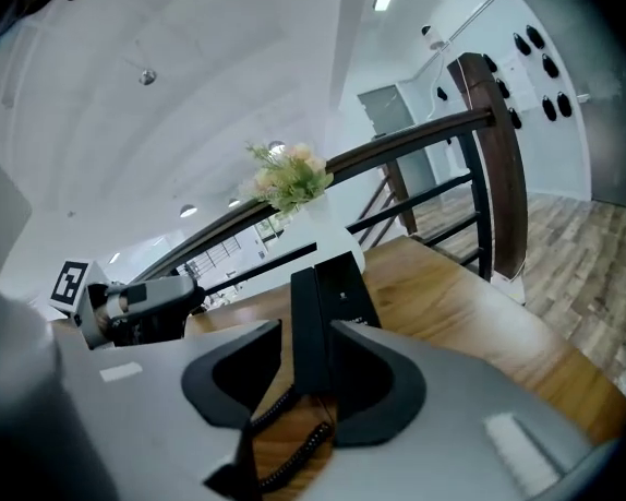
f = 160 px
Question: Calculate the distance from the spot at pixel 326,114 to the spot at pixel 350,230. [m]
Answer: 3.32

Question: Calculate the distance from the spot at pixel 201,160 to the spot at pixel 184,187. [m]
Answer: 1.03

Question: Calculate the distance from the spot at pixel 290,373 to the spot at pixel 430,157. [m]
Answer: 4.21

Question: I want to know how far the spot at pixel 201,160 is from the camera. [m]
Answer: 3.53

Question: Is distance camera to the spot at pixel 350,230 smaller than 1 m?
Answer: yes

Question: Can you see whether the spot at pixel 328,257 or the spot at pixel 430,157 is farther from the camera?
Answer: spot at pixel 430,157

Question: So how far away from us is the spot at pixel 326,114 in this picture (m)?
Answer: 2.67

